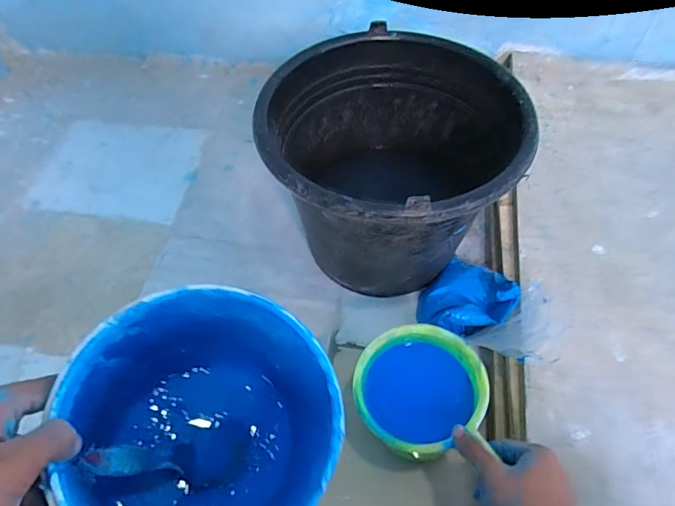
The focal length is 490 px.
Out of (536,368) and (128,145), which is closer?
(536,368)

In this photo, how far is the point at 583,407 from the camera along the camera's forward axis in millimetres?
524

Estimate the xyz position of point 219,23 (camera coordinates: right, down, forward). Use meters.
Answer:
(-0.224, -0.437, 0.921)

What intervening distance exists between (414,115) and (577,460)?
490 millimetres

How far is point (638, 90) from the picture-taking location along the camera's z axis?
0.807 meters

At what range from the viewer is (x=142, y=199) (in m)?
0.810

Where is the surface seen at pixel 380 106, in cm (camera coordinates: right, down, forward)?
(6.3, -21.8, 72.0)

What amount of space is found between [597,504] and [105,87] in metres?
1.050

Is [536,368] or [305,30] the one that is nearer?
[536,368]

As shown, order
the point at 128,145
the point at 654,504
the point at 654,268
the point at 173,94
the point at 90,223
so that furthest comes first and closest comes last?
the point at 173,94, the point at 128,145, the point at 90,223, the point at 654,268, the point at 654,504

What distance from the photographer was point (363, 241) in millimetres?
565

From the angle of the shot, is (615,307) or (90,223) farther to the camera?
(90,223)

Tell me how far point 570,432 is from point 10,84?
111.2 cm

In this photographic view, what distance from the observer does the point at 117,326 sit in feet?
1.043

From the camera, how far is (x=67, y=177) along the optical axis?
0.836 m

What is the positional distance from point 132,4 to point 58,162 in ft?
1.093

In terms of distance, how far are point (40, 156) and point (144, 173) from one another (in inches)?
7.51

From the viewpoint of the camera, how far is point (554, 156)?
2.411 ft

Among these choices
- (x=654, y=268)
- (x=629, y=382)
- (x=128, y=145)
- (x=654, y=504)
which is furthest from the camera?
(x=128, y=145)

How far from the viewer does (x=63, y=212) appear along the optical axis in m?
0.799

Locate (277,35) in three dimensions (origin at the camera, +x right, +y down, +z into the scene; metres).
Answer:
(-0.114, -0.412, 0.919)

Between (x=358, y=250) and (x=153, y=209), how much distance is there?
39.6cm

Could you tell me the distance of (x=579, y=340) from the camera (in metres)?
0.556
